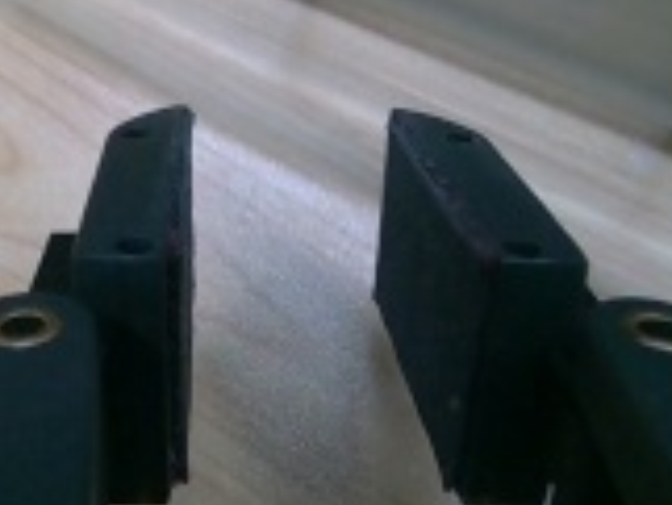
**Question:** Who is nearer to the camera, point [235, 85] or point [452, 473]?
**Answer:** Point [452, 473] is nearer the lens.

**Question:** I'd like the distance from the camera to point [594, 52].
**Answer:** It's 13.6 centimetres away.

**Question:** What's the distance from my viewpoint to point [502, 277]?
**Answer:** Roughly 7.3 centimetres from the viewpoint.

**Question:** Quick check: how far is point [235, 85] from point [594, 52]?
**Answer:** Just about 5.3 centimetres.

**Question:** In this picture, how far from the camera is point [653, 315]?
**Answer:** Roughly 7.3 centimetres.

